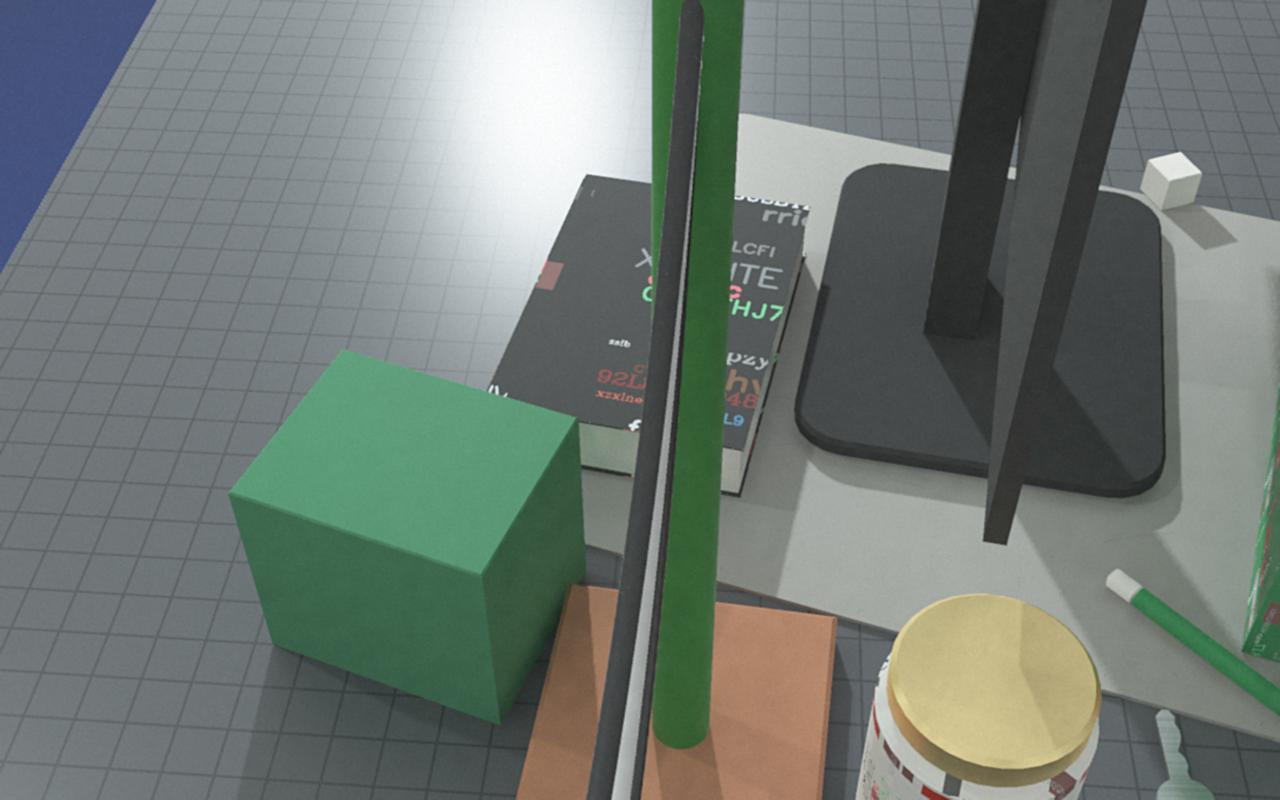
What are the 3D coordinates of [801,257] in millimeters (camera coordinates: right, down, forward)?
(85, -75, 803)

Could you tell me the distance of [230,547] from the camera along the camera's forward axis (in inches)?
26.55

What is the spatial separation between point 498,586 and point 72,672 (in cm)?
19.8

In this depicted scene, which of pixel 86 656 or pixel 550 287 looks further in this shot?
pixel 550 287

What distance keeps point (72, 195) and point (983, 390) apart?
50.7cm

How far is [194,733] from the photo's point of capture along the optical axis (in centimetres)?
60.7

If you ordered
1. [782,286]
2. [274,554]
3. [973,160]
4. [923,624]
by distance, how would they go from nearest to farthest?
[923,624], [274,554], [973,160], [782,286]

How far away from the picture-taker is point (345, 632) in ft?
1.989

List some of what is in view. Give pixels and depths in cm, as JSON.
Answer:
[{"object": "box", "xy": [416, 531], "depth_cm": 55.6}, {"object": "block", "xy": [1171, 181], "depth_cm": 82.0}]

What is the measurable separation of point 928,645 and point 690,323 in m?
0.146

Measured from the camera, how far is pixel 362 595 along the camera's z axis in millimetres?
582

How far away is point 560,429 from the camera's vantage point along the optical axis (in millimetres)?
591

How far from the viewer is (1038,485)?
0.690 m

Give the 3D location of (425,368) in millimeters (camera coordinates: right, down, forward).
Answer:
(-106, -15, 754)

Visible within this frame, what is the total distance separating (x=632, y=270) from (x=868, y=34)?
1.009 feet

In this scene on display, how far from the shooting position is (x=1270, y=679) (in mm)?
620

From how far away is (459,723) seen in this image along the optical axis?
61.0 centimetres
